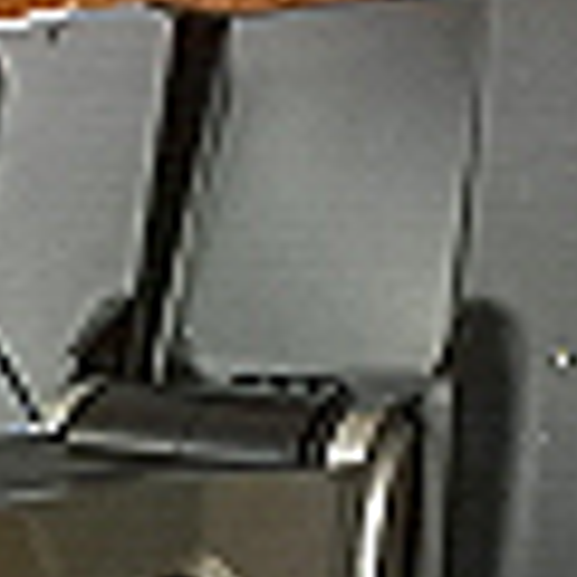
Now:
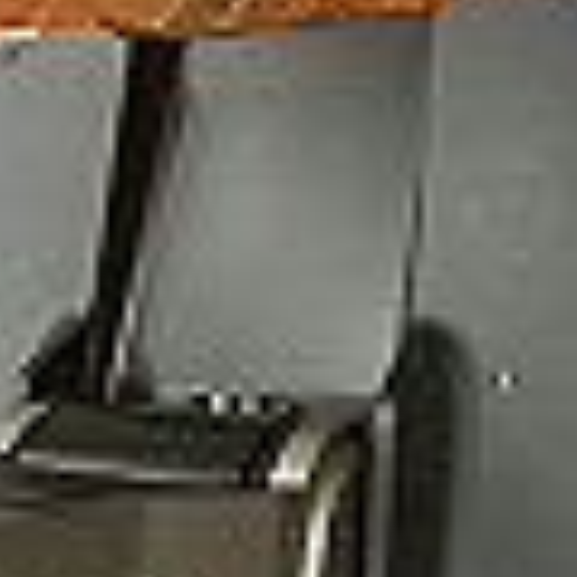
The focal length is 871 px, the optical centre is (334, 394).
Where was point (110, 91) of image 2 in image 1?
[156, 70]
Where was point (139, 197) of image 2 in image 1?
[186, 176]
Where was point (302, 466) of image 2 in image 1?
[360, 444]
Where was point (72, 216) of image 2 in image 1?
[118, 195]
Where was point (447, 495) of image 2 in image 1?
[503, 474]
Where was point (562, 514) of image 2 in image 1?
out of view
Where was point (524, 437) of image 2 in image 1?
out of view
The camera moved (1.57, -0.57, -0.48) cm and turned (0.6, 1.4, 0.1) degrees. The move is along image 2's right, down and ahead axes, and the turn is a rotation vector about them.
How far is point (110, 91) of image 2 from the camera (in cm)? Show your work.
Same point in image 1: (156, 70)
Lens distortion: small
Without the rotation = (156, 70) rotated by (-0.6, -1.4, -0.1) degrees = (134, 79)
Parallax in x = 134 - 110 = 24 px
Pixels from centre = 134 - 334 = -200 px
Depth = (focal length × move right - pixels from centre × move ahead) / parallax = (871 × 1.57 - (-200) × (-0.48)) / 24 = (1367.47 - 96) / 24 = 1271.47 / 24 = 53.0 cm
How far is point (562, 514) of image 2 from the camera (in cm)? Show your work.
Same point in image 1: out of view, so can't triangulate
Depth by eye ≈ 39.6 cm
